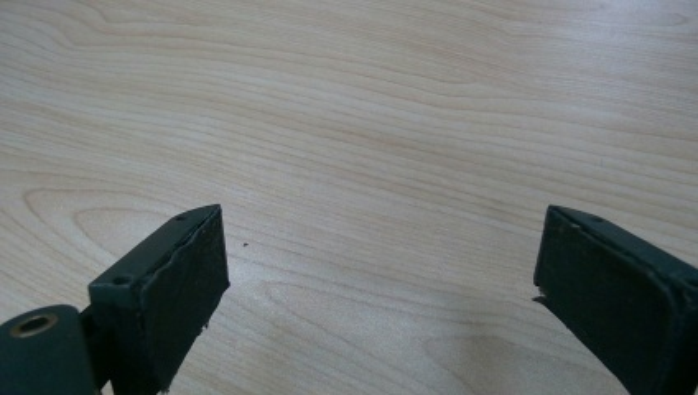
Question: How far into the scene is pixel (254, 338), counting from the camera? Use centimetres.
Answer: 11.9

Question: Let me know the depth of pixel (114, 48). Use centimetres.
Answer: 20.5

Question: How far is pixel (550, 20) from where the picture was taken? Use centimetres.
Answer: 20.5

Question: Which object lies further away from the lens, pixel (544, 139) or pixel (232, 73)?
Answer: pixel (232, 73)

